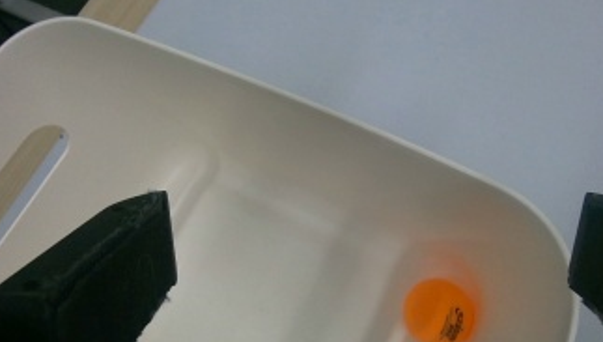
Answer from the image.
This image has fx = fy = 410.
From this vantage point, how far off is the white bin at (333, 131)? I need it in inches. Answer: That's 6.6 inches.
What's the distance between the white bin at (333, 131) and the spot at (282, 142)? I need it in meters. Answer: Best guess: 0.057 meters.
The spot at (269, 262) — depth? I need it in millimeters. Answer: Roughly 292 millimeters from the viewpoint.
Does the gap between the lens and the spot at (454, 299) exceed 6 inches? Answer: Yes
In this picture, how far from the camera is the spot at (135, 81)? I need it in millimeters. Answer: That's 240 millimeters.
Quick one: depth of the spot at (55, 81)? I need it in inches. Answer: 9.0 inches from the camera.
